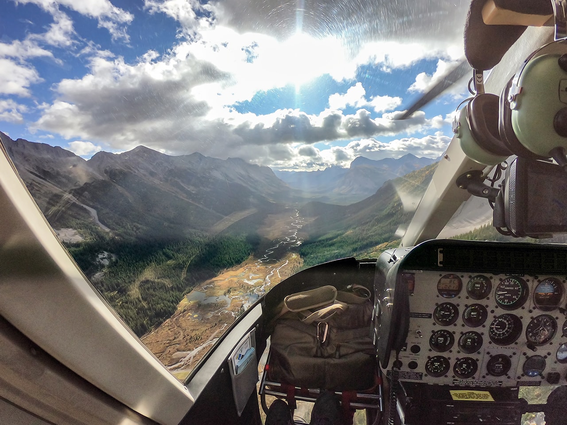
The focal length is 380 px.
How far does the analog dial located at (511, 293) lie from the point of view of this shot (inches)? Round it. 34 inches, roughly.
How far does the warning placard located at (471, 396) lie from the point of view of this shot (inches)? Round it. 34 inches, roughly.
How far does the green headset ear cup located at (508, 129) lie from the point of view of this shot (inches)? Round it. 20 inches, roughly.
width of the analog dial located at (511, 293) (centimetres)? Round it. About 8 centimetres across.
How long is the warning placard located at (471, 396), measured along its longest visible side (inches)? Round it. Somewhere around 4 inches.
